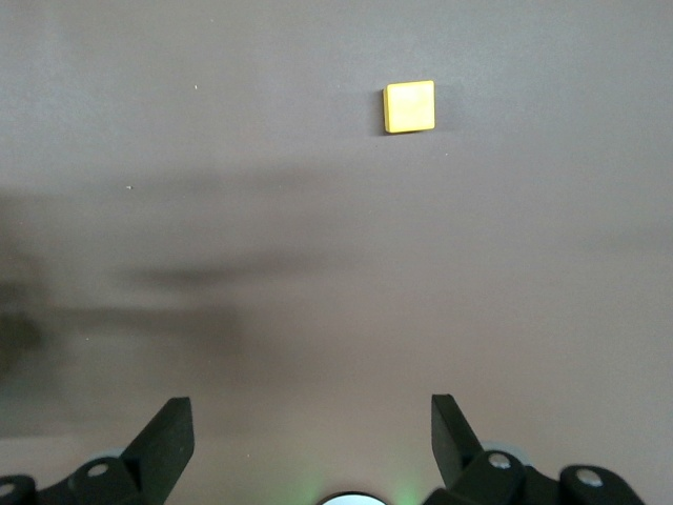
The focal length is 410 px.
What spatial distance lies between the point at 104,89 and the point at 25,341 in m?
0.384

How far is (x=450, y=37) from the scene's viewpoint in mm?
461

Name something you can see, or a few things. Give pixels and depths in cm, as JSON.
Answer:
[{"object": "block", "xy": [410, 106], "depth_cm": 44.9}]

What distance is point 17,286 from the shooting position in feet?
1.844

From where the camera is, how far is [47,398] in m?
0.618

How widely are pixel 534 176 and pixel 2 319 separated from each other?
0.754m

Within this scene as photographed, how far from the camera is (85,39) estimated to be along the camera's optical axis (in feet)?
1.536

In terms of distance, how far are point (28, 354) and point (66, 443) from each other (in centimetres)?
16.4

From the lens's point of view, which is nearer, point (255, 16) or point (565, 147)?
point (255, 16)

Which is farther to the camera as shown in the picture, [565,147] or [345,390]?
[345,390]

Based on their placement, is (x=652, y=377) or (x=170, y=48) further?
(x=652, y=377)

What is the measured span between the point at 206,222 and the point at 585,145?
0.484 metres

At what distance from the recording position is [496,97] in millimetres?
479

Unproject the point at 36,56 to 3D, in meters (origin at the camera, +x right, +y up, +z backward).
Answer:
(-0.356, 0.233, -0.475)

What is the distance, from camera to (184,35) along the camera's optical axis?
46.5cm

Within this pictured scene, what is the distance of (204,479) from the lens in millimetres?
658

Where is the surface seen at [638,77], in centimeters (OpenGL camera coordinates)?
(34.8, 20.6, -46.9)

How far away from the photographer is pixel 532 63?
1.532ft
